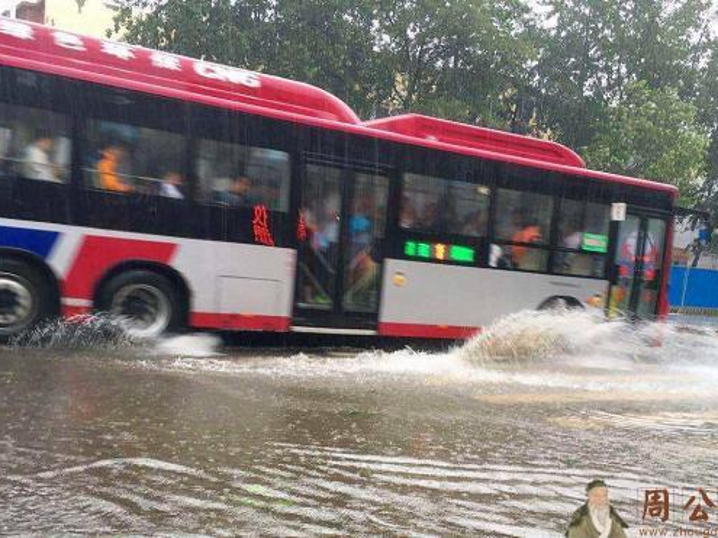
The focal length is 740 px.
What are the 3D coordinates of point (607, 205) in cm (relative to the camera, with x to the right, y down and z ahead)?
(405, -104, 1210)

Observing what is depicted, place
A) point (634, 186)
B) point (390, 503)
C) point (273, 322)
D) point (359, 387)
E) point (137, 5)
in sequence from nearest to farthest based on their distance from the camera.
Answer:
point (390, 503)
point (359, 387)
point (273, 322)
point (634, 186)
point (137, 5)

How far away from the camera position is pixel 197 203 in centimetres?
903

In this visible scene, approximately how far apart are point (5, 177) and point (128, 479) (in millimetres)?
5239

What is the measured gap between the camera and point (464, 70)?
2600 centimetres

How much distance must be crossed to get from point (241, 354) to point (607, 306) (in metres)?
6.42

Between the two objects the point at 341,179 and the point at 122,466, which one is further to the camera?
the point at 341,179

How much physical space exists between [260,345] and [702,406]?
18.4ft

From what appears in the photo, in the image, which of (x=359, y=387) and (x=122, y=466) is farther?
(x=359, y=387)

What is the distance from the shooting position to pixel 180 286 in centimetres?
911

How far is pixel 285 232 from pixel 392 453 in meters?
4.96

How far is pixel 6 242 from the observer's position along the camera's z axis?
811 cm

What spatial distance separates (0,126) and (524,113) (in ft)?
83.6

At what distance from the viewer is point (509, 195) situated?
11.1 meters

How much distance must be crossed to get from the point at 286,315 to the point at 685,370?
19.9 feet

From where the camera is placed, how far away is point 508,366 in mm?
10106

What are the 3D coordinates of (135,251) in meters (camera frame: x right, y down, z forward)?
(-2.67, -0.21, 8.76)

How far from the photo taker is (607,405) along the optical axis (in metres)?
7.60

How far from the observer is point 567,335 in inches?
462

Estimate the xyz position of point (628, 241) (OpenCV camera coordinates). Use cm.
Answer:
(454, -46, 1247)

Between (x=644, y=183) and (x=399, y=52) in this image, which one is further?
(x=399, y=52)

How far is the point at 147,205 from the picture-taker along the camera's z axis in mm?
8771

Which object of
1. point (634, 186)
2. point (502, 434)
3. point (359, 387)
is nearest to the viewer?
point (502, 434)
